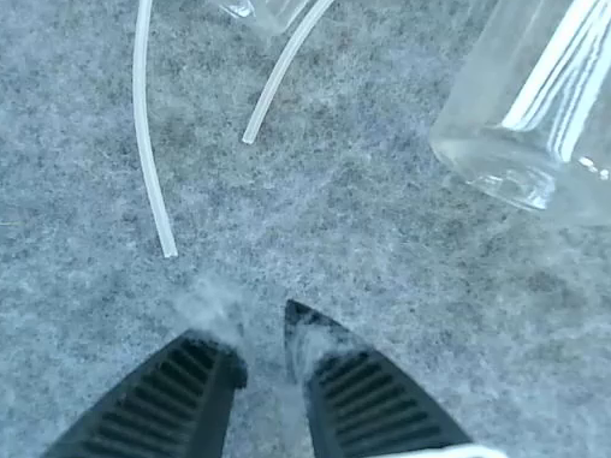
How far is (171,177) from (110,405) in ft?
0.216

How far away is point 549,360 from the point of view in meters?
0.130

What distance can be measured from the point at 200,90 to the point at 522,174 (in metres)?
0.084

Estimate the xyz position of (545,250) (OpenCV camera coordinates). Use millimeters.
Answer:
(57, 5, 133)

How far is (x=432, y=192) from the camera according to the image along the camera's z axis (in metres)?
0.137

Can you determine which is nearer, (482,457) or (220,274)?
(482,457)

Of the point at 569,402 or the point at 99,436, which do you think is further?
the point at 569,402

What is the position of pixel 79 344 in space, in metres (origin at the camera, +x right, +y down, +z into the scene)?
(-0.059, 0.030, 0.139)

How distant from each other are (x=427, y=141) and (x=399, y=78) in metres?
0.018

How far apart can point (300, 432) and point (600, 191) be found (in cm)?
9.3

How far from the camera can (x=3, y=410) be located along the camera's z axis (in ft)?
0.456

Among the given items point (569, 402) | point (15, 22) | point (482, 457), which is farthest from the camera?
point (15, 22)

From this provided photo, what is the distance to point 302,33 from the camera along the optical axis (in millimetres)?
144

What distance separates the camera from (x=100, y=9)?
14.9 cm

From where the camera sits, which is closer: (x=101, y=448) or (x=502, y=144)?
(x=101, y=448)

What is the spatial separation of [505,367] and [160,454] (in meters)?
0.084

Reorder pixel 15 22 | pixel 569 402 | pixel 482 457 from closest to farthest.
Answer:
pixel 482 457
pixel 569 402
pixel 15 22

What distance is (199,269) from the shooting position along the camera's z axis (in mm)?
139

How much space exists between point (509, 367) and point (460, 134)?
0.057 metres

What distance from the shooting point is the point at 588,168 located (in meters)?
0.134

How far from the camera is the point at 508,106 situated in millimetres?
136

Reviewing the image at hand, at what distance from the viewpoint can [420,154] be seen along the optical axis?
13.8 cm

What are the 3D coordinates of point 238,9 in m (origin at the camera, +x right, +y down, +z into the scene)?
(-0.018, -0.059, 0.146)
